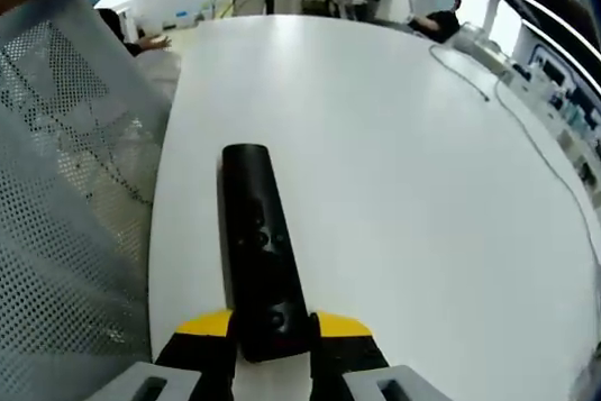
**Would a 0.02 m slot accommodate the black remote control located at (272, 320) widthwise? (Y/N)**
N

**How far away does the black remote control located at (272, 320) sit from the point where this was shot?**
Looks like 106 mm.

